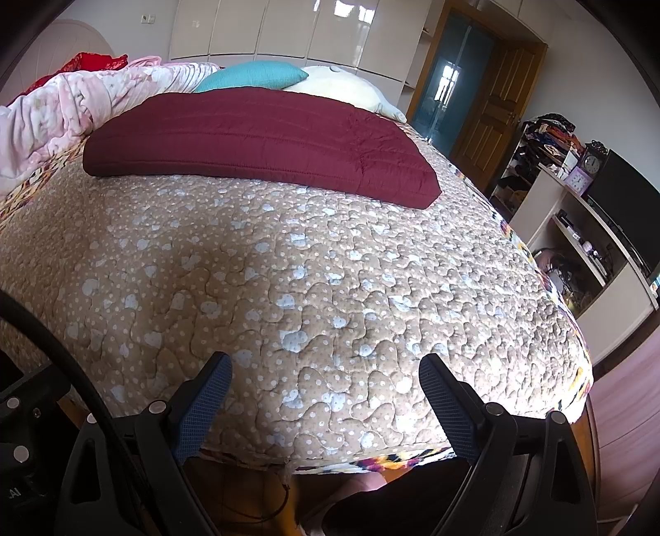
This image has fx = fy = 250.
The offset in depth of the surface at (464,245) relative to the surface at (218,454) is 17 cm.
Taking depth into account, the surface at (360,100) and the surface at (289,330) are 101 cm apart.
Taking depth into account, the surface at (331,265) and the surface at (440,206) are 24 cm apart.
The real-world distance between the surface at (354,352) and the surface at (218,454) is approximately 12 cm.
Along the camera's viewing axis, the surface at (360,100) is 81 cm out.
